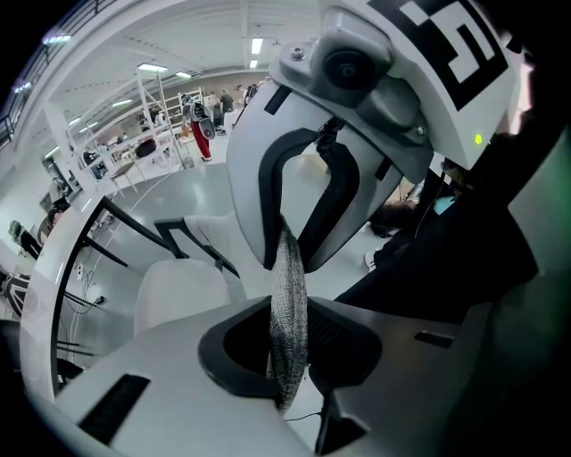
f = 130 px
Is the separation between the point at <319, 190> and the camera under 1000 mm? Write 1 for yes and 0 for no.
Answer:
0
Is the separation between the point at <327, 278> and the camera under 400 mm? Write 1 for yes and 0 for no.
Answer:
0
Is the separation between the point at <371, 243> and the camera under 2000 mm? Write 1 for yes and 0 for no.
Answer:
1
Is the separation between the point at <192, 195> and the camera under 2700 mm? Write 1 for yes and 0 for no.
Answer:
1
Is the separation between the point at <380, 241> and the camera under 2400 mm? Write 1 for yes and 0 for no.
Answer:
1
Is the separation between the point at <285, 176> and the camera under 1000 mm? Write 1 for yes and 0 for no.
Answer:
0
